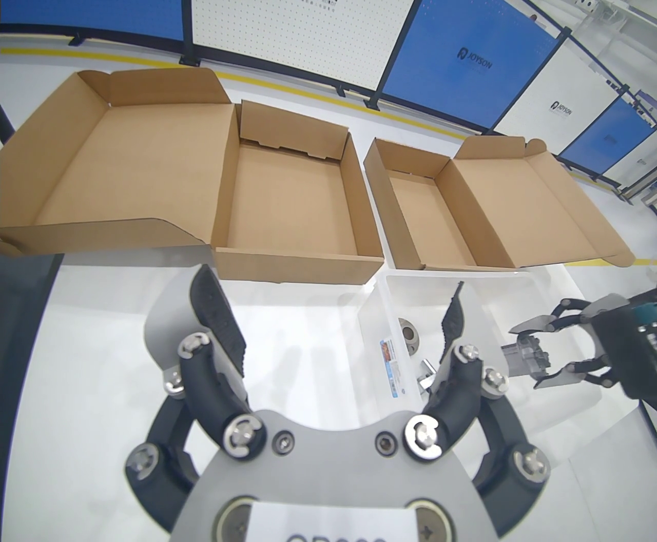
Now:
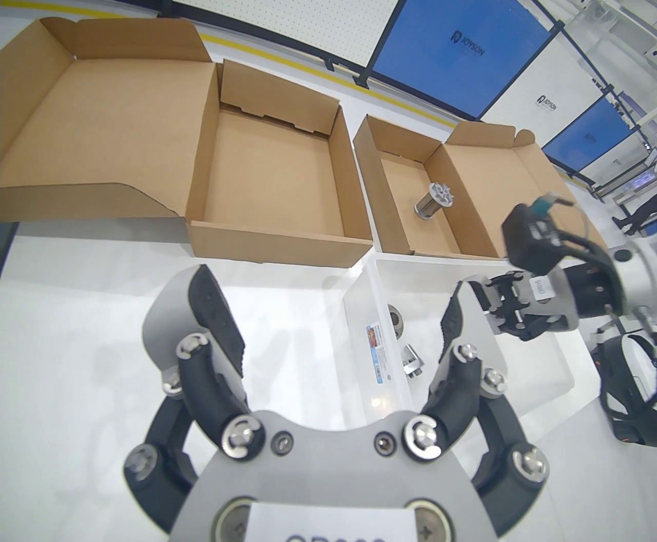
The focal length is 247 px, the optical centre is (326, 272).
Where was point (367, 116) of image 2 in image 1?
[375, 139]
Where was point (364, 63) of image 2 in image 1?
[374, 87]
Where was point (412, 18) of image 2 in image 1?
[418, 40]
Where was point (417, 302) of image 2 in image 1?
[432, 315]
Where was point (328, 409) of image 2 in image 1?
[345, 424]
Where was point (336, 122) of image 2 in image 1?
[346, 148]
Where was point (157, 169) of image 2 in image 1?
[185, 203]
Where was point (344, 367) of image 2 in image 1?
[360, 383]
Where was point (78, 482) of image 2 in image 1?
[112, 490]
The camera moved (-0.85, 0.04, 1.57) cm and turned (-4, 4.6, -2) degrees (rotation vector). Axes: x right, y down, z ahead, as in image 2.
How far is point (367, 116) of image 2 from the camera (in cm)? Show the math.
Same point in image 1: (375, 139)
Lens distortion: small
Without the rotation = (375, 139) rotated by (4, -4.6, 2) degrees = (361, 119)
Shift in x = 361 − 367 = -6 px, too small to triangulate
Depth by eye ≈ 47.2 cm
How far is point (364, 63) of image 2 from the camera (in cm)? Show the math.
Same point in image 1: (374, 87)
Lens distortion: too large to triangulate
Depth by eye ≈ 178.9 cm
